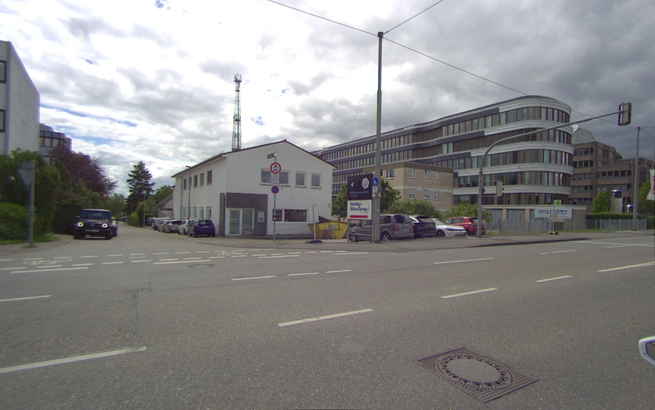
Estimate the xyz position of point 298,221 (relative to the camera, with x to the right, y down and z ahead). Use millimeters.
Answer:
(-3051, 1274, 32262)

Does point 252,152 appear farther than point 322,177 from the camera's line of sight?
No

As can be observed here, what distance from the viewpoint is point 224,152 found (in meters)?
28.3

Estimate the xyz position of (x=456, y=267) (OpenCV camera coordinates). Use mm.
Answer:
(3467, 1567, 9196)

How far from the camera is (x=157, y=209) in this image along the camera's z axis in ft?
239

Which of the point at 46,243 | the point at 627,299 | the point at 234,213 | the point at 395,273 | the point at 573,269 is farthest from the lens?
the point at 234,213

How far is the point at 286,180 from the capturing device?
104 ft

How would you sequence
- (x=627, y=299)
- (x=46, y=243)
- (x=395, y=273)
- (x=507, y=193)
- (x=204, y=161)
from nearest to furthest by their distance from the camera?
1. (x=627, y=299)
2. (x=395, y=273)
3. (x=46, y=243)
4. (x=204, y=161)
5. (x=507, y=193)

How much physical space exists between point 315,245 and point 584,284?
9.48 meters

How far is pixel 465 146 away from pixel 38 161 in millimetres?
63966

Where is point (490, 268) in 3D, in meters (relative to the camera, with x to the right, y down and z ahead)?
(4.27, 1.54, 8.92)

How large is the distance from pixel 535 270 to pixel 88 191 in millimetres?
38898

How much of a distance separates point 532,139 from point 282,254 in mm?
57592

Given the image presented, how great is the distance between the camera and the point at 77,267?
27.9 ft

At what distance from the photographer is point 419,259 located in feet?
35.6

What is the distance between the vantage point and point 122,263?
30.5 ft

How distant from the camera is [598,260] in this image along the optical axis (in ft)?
34.3

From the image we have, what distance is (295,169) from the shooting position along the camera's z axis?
1266 inches

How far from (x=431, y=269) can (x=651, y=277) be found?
189 inches

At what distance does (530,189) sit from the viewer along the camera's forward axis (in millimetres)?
55885

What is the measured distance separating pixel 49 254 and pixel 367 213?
12889mm

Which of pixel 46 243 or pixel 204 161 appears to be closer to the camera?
pixel 46 243
